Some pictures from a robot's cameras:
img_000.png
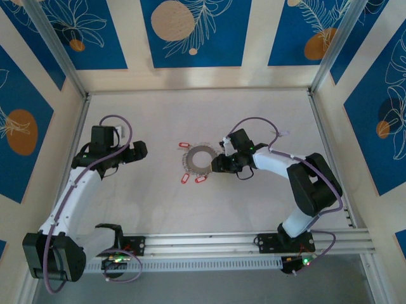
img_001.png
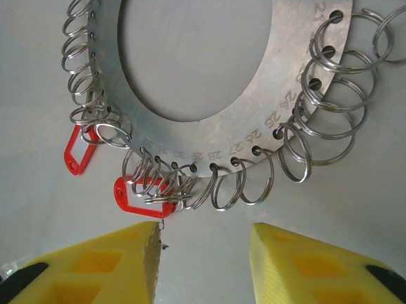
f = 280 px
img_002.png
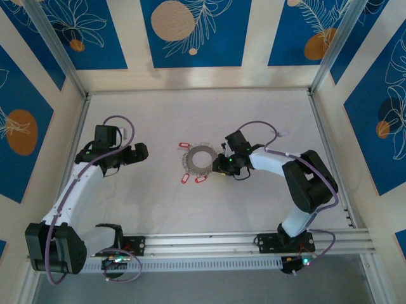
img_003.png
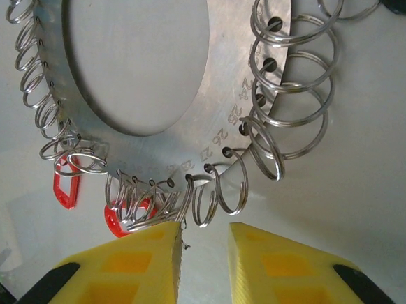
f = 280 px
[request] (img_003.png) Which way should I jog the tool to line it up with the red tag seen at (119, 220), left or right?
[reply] For the red tag seen at (119, 220), it's left.
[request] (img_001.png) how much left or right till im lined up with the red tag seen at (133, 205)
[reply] Maybe 42 mm left.
